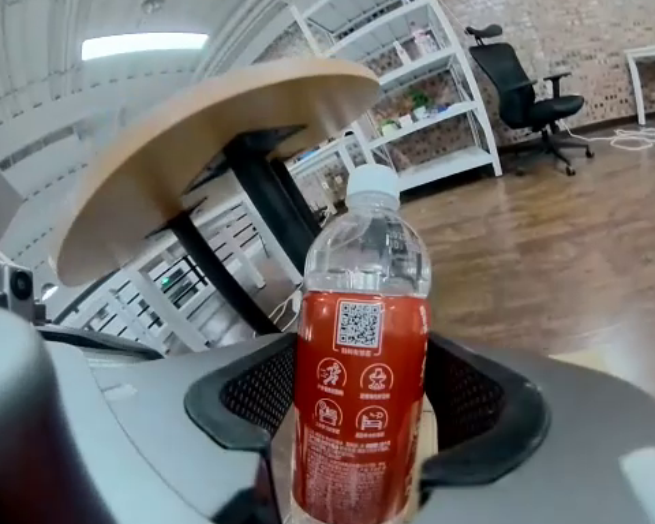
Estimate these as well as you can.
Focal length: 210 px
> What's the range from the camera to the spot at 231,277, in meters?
Close to 0.721 m.
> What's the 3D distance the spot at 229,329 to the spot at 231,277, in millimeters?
Approximately 926 mm.
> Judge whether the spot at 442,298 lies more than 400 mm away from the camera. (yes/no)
yes
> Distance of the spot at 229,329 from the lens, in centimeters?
The depth is 144.9 cm.
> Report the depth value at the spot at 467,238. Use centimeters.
The camera is 88.7 cm from the spot at 467,238.
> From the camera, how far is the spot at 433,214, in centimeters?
It's 125.6 cm away.
